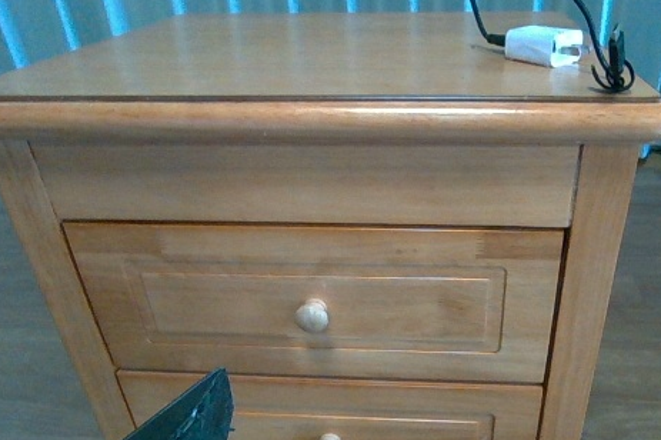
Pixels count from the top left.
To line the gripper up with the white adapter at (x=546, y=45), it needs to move 9.0cm right.
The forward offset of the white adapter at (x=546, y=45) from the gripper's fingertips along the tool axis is 35.4cm.
